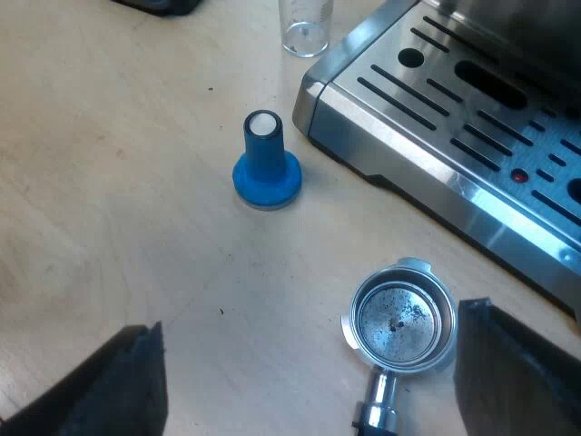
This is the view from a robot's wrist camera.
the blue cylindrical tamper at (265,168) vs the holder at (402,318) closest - The holder
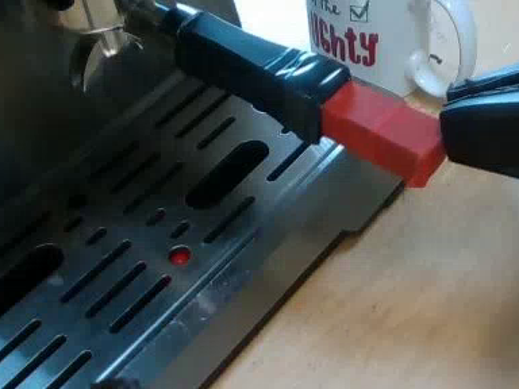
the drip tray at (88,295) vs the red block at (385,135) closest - The red block
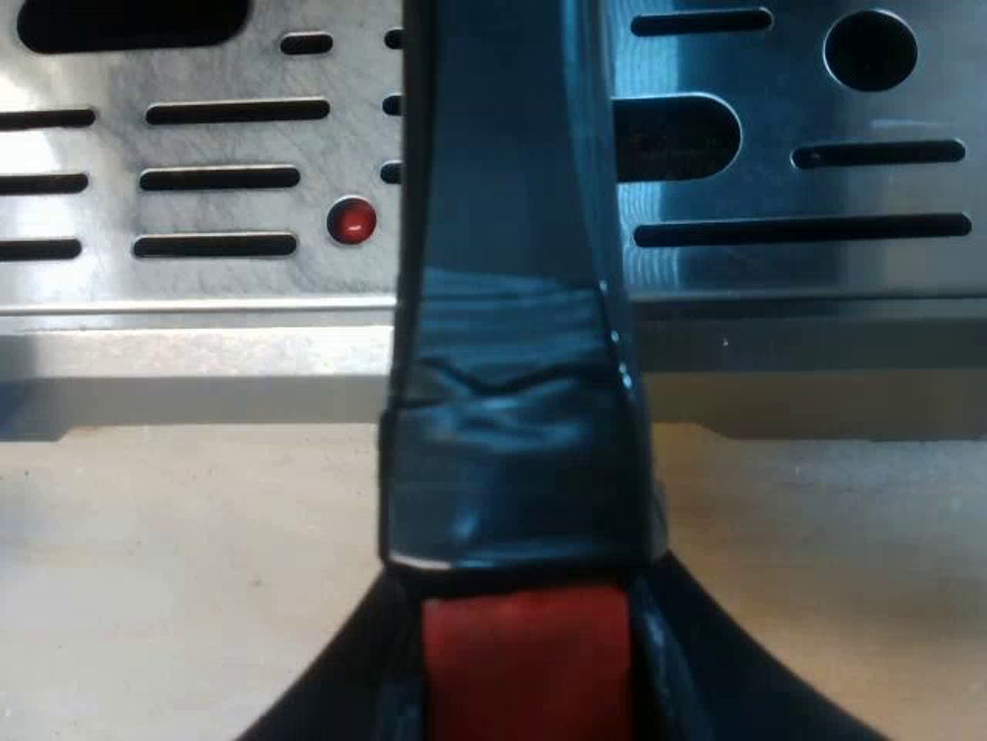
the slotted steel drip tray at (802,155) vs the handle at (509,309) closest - The handle
